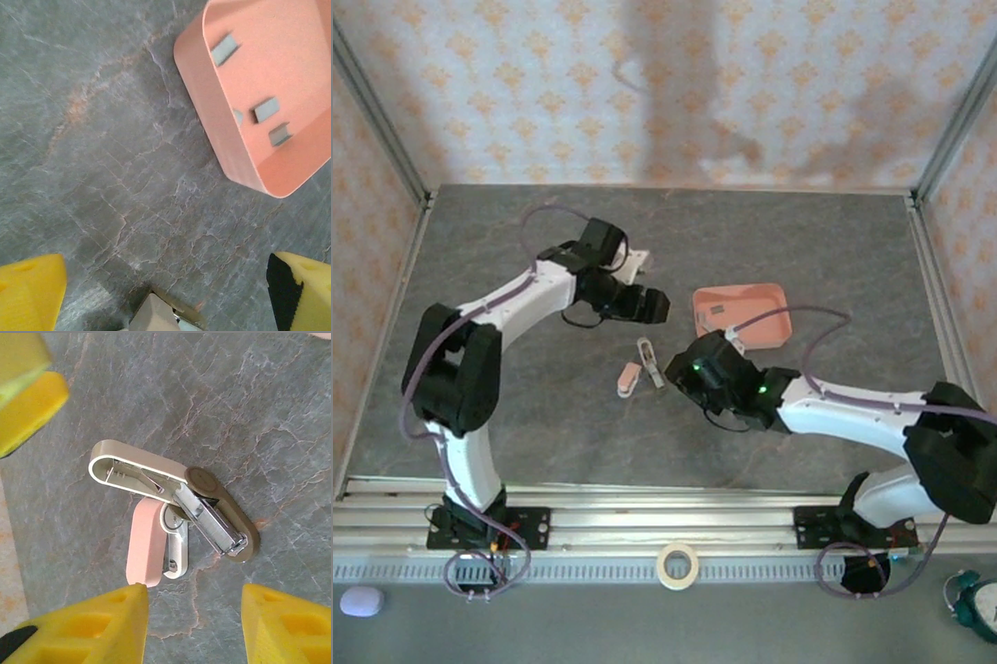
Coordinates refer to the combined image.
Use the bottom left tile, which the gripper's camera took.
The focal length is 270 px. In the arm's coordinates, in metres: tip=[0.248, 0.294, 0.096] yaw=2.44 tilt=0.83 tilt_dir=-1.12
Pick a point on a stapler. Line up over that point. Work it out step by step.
Stapler: pixel (177, 506)
Where the gripper would land: (297, 543)
Gap right in the picture ~ -0.071 m
Gap up in the picture ~ 0.014 m
Picture right, in the arm's axes = (cos(yaw), sin(yaw)) = (cos(2.44), sin(2.44)) = (-0.764, 0.645)
Picture up, in the arm's axes = (-sin(yaw), cos(yaw)) = (-0.645, -0.764)
Move = gap right * picture right + gap up * picture up = -0.071 * (-0.764, 0.645) + 0.014 * (-0.645, -0.764) = (0.045, -0.056) m
New position = tip + move = (0.248, 0.294) + (0.045, -0.056) = (0.293, 0.238) m
Distance to move = sqrt(0.045**2 + (-0.056)**2) = 0.072 m
Lined up already (within 0.02 m)? 0.072 >= 0.02, so no
